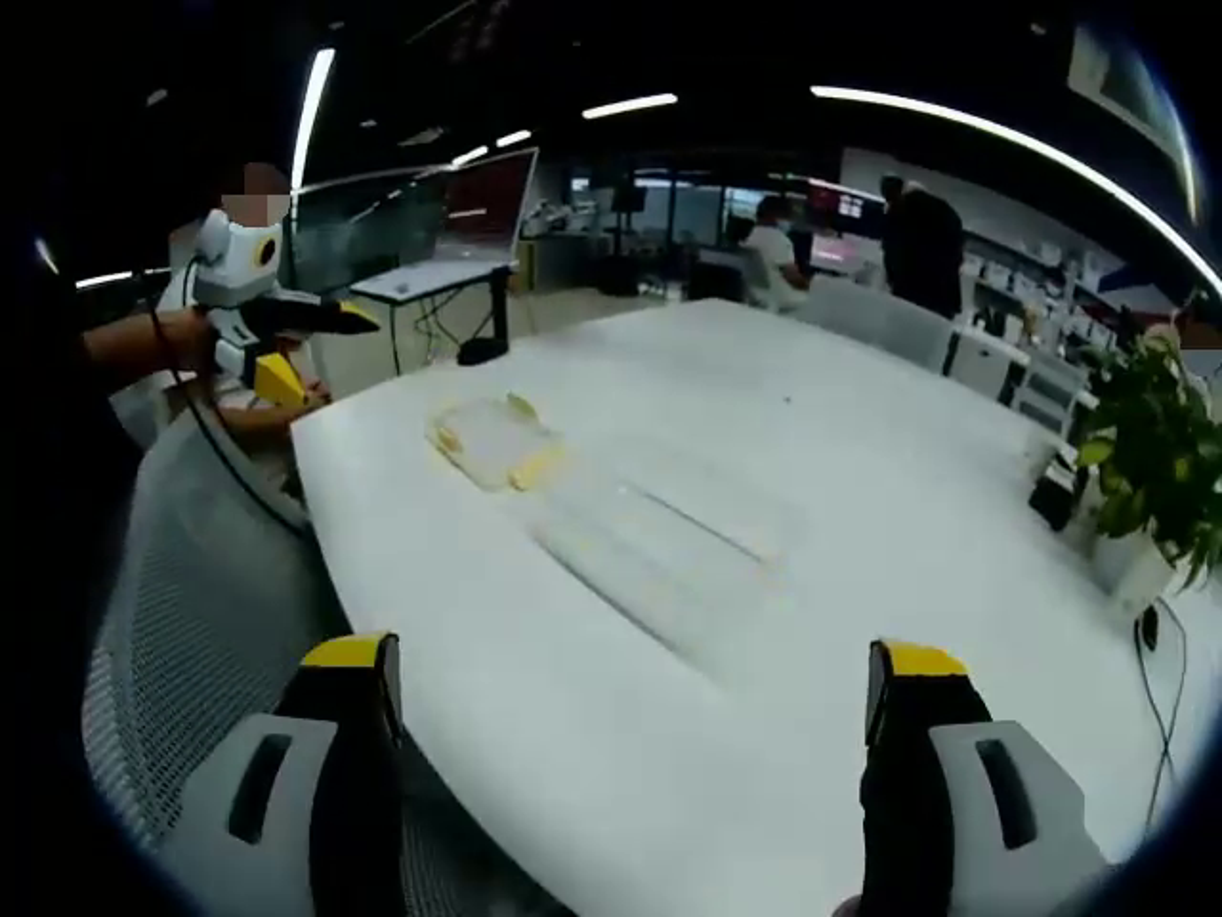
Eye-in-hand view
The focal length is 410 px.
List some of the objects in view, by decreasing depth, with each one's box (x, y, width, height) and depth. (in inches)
computer monitor: [613, 185, 34, 29]; 170.0 in
grey mesh chair: [796, 275, 92, 71]; 38.1 in
grey mesh chair: [871, 290, 82, 83]; 33.9 in
computer monitor: [435, 149, 102, 109]; 27.3 in
small black object: [456, 338, 52, 29]; 24.9 in

